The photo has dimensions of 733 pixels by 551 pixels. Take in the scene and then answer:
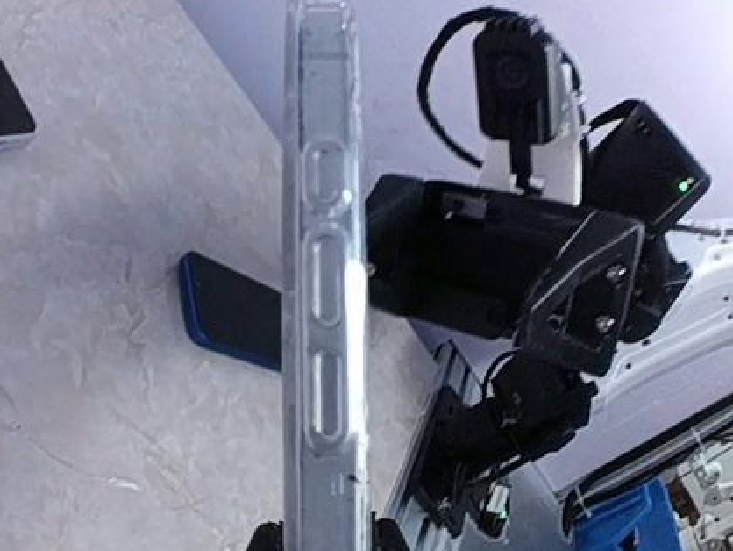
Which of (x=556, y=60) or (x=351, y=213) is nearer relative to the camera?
(x=351, y=213)

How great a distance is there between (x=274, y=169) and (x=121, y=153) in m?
0.229

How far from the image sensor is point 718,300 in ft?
1.591

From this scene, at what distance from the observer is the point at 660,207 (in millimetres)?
310

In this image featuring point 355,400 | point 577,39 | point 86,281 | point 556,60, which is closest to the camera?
point 355,400

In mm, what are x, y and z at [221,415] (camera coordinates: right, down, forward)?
(-86, 84, 360)

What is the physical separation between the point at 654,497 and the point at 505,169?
83.1 centimetres

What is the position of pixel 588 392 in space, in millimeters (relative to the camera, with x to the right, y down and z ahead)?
(185, 98, 489)

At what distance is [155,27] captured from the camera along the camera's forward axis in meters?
0.579

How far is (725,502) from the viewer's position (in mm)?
1140

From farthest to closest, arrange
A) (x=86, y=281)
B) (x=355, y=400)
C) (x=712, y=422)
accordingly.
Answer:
(x=712, y=422), (x=86, y=281), (x=355, y=400)

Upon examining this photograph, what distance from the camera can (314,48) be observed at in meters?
0.079

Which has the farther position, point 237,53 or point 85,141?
point 237,53

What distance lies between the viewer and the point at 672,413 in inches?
28.96

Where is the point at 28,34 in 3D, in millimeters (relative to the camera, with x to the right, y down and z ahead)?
(-248, -177, 386)

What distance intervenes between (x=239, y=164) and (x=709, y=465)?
1.139 metres

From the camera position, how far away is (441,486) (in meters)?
0.511

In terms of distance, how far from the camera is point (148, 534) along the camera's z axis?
10.44 inches

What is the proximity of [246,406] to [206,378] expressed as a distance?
3.4 centimetres

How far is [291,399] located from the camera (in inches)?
2.78

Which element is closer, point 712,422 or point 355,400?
point 355,400

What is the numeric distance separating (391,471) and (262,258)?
0.204 m

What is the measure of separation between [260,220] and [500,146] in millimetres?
302
